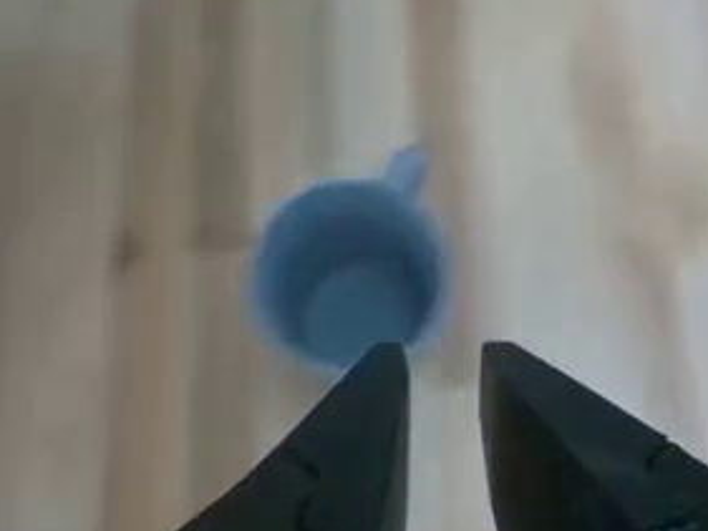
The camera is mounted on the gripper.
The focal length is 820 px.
distance from camera to pixel (202, 222): 470 mm
nearer to lens (pixel (306, 109) / pixel (580, 479)): pixel (580, 479)
pixel (406, 313) camera depth: 425 mm
pixel (313, 318) depth from viewpoint: 424 mm
pixel (102, 252) camera range: 470 mm
pixel (147, 340) z distance from camera: 451 mm
